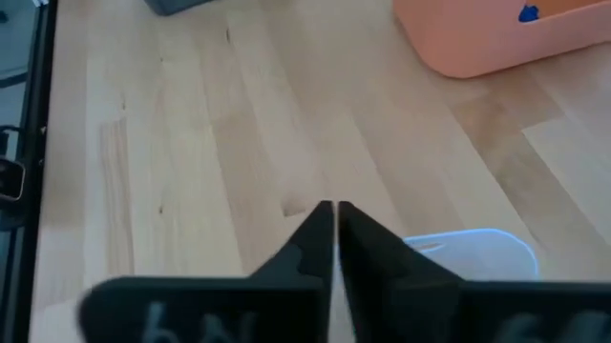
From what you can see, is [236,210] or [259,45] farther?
[259,45]

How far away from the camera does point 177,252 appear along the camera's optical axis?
0.830ft

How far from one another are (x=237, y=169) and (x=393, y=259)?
0.237 m

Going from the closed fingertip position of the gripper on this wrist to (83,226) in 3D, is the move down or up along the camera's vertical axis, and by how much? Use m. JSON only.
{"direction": "down", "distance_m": 0.034}

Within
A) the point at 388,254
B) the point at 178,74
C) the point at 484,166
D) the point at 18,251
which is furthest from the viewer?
the point at 178,74

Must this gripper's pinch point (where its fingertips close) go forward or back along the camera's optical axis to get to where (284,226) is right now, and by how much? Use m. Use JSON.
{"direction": "forward", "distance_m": 0.145}

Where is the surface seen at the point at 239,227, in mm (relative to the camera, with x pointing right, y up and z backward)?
(-55, -48, -258)

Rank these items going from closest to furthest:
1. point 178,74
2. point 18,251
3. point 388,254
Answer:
point 388,254
point 18,251
point 178,74

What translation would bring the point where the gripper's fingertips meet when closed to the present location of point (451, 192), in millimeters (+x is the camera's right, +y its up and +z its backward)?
(106, 0, -135)

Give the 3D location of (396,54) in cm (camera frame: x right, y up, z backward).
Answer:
(10.2, 12.8, -34.0)

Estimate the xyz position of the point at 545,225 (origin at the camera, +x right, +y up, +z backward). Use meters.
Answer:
(0.173, -0.040, -0.220)

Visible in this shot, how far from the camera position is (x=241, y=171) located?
0.288 m

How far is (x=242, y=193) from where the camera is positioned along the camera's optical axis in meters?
0.274

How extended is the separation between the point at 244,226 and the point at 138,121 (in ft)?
0.652

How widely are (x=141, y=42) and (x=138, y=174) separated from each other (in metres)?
0.222

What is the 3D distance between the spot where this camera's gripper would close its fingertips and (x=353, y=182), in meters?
0.158

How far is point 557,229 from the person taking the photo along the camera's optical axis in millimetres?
217

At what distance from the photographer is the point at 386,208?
246 mm

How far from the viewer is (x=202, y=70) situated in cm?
38.0

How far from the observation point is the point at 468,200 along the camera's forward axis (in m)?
0.238

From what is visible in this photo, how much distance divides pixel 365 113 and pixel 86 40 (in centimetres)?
41.7

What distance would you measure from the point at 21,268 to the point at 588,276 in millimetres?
444

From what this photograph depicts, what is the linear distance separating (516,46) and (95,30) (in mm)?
528

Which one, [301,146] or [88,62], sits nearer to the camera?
[301,146]

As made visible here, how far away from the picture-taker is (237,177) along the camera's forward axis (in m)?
0.284

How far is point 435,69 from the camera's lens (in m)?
0.306
